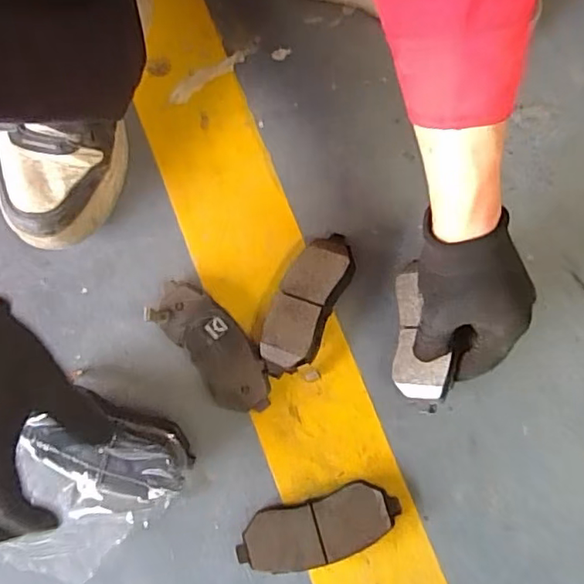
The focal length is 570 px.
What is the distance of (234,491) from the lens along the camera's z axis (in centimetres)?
46.3

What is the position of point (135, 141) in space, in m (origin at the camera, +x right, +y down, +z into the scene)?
(-0.143, -0.137, 0.520)

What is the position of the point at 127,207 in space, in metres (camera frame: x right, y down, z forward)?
(-0.147, -0.075, 0.508)

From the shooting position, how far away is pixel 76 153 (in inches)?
18.31

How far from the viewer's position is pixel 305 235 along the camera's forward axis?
50.9 centimetres

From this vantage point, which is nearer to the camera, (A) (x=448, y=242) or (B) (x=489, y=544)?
(A) (x=448, y=242)

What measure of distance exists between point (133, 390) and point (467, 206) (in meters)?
0.301

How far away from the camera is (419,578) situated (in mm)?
451

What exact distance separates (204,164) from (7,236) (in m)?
0.184

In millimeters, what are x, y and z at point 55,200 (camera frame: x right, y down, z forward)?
(-193, -74, 463)

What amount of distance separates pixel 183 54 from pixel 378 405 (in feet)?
1.228

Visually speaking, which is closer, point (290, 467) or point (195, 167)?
point (290, 467)

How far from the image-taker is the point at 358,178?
1.711ft

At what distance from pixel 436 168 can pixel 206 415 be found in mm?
267

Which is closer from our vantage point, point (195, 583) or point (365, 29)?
point (195, 583)

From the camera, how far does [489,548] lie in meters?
0.459

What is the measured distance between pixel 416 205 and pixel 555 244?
12.7 centimetres

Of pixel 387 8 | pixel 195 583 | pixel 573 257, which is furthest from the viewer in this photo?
pixel 573 257

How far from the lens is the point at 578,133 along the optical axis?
52.4cm

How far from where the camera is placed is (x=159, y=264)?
1.652ft

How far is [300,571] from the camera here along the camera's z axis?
1.453ft

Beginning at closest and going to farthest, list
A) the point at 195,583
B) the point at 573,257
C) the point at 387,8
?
the point at 387,8 < the point at 195,583 < the point at 573,257

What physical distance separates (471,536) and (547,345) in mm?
172
